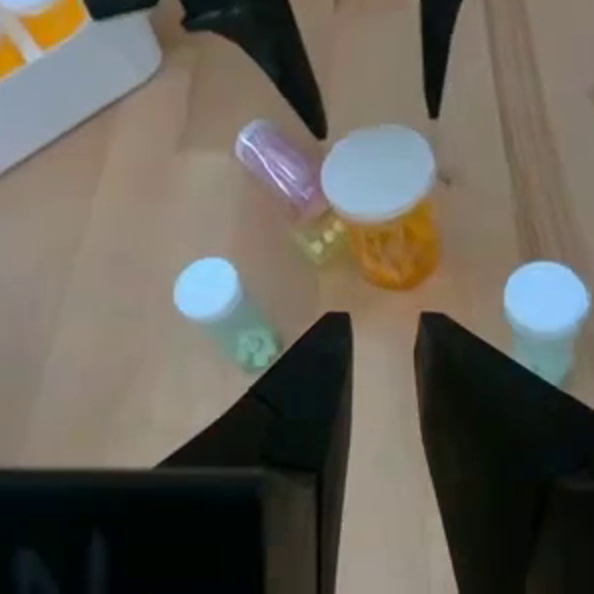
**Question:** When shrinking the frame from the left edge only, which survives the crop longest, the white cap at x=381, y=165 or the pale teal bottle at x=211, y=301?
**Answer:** the white cap

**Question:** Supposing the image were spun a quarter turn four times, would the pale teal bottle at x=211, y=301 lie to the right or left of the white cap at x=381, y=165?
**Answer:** left

